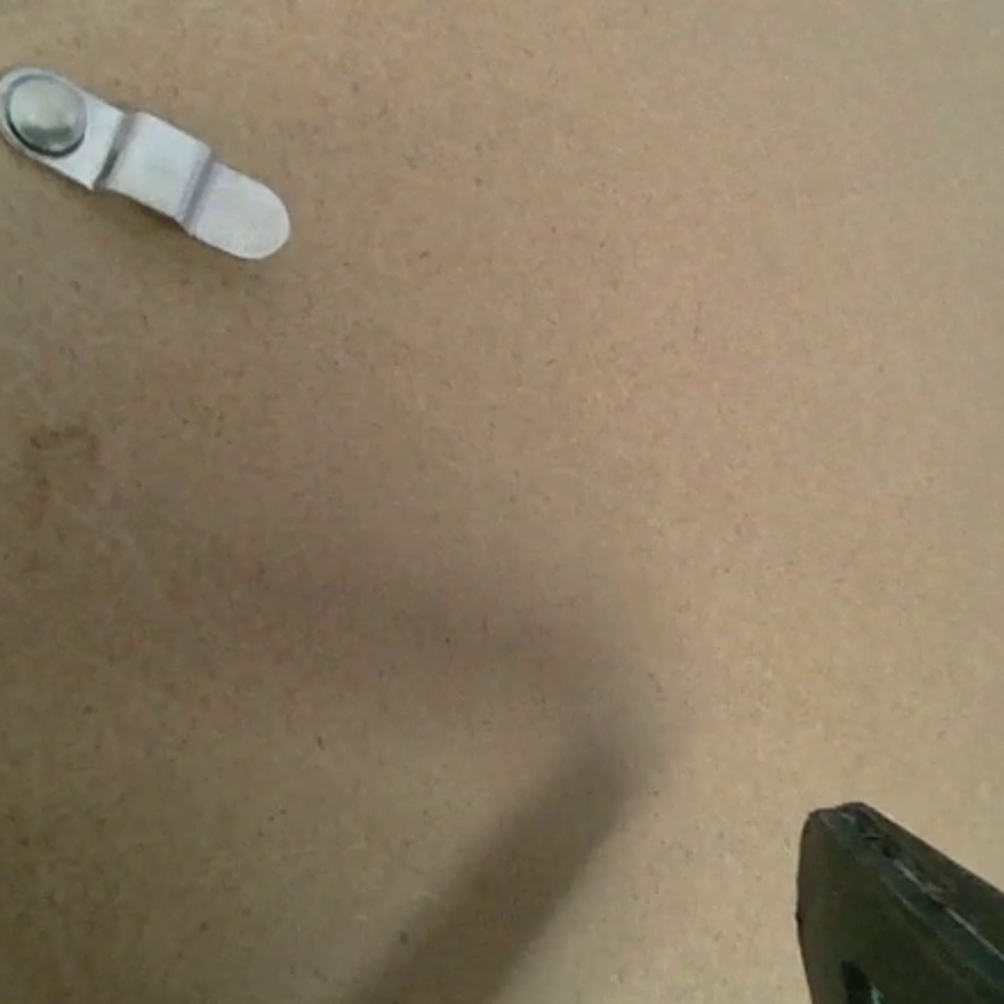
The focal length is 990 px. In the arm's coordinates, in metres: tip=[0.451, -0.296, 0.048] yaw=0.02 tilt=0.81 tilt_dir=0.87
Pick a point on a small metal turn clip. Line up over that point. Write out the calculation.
Small metal turn clip: at (117, 152)
Where the gripper would land: (341, 826)
Offset right in the picture ≈ -0.029 m
Offset up in the picture ≈ 0.075 m
Picture right, in the arm's axes = (cos(yaw), sin(yaw)) = (cos(0.02), sin(0.02)) = (1.000, 0.020)
Picture up, in the arm's axes = (-sin(yaw), cos(yaw)) = (-0.020, 1.000)
Move = offset right · picture right + offset up · picture up = -0.029 · (1.000, 0.020) + 0.075 · (-0.020, 1.000) = (-0.031, 0.074) m
New position = tip + move = (0.451, -0.296) + (-0.031, 0.074) = (0.420, -0.222) m
Distance to move = √((-0.031)² + 0.074²) = 0.080 m
Lined up to begin with (within 0.02 m)? 0.080 ≥ 0.02, so no
